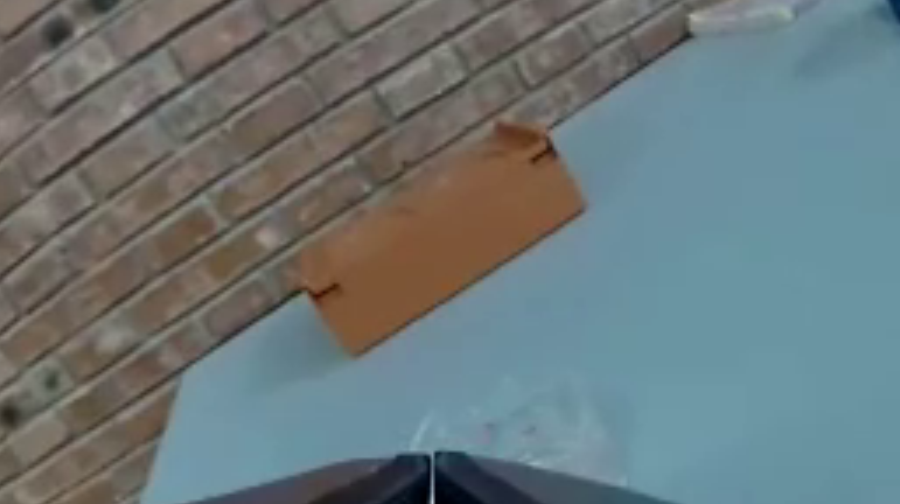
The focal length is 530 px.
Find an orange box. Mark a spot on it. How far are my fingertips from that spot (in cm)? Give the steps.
Where the fingertips would meet: at (390, 447), depth: about 10.7 cm
Orange box: at (481, 208), depth: about 43.2 cm
Forward = object depth - fingertip depth = 43.2 - 10.7 = 32.5 cm
Right of the fingertips: about 5.5 cm
Down from the fingertips: about -4.6 cm
Total distance = sqrt(forward^2 + right^2 + down^2) = sqrt(32.5^2 + 5.5^2 + (-4.6)^2) = 33.3 cm
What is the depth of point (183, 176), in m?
0.615
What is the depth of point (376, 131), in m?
0.662
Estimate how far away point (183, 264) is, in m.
0.631
